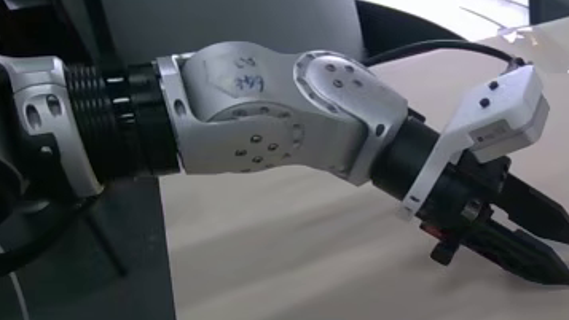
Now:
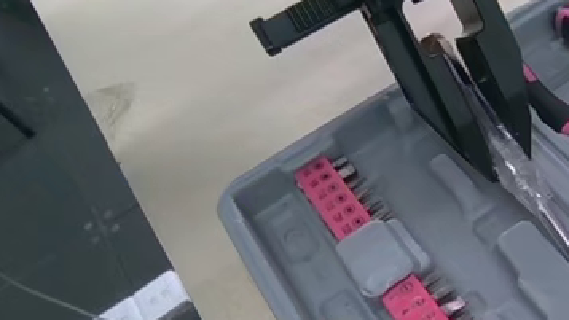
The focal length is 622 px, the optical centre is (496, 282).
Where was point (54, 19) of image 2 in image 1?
[181, 260]
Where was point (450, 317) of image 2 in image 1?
out of view
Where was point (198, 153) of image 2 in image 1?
out of view
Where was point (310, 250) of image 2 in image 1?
out of view
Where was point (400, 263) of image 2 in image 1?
out of view
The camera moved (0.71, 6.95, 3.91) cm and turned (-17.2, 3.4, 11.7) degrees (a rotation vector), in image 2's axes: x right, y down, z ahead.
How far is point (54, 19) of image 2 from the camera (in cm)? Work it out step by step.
In image 1: (181, 260)
Lens distortion: too large to triangulate
Depth ~ 39.3 cm
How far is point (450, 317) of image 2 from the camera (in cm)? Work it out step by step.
In image 1: out of view, so can't triangulate
Depth ~ 23.2 cm
